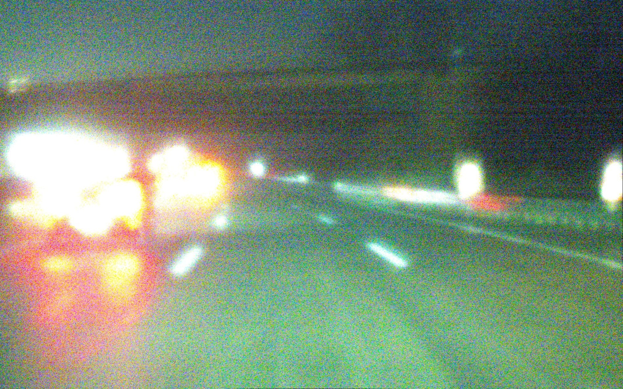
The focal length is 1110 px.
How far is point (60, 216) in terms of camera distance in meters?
20.9

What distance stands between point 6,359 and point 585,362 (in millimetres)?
4830

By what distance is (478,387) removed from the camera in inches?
319

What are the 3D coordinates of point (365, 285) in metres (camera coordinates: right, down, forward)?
(0.80, 1.37, 16.04)

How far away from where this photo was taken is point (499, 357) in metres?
9.43

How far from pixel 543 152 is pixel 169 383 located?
1567 inches

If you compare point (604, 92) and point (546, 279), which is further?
point (604, 92)

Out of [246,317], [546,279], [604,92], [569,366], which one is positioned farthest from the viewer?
[604,92]

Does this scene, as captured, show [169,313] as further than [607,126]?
No

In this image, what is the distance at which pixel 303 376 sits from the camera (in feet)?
27.9

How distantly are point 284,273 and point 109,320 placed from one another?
6.17 m

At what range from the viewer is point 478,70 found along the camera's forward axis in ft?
189

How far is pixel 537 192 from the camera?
1791 inches

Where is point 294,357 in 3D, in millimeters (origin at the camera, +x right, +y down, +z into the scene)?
(-130, 1409, 9441)

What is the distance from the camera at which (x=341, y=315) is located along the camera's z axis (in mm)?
12273

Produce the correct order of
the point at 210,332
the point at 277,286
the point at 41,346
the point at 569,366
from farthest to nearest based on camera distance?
the point at 277,286 > the point at 210,332 > the point at 41,346 > the point at 569,366

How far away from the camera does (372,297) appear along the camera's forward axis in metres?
14.5

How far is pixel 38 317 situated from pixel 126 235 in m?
9.17

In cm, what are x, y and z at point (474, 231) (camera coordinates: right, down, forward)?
(628, 157, 4224)

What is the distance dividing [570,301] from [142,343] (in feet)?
19.1

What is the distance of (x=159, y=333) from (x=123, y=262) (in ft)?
33.4

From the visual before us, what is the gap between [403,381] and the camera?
8393 mm
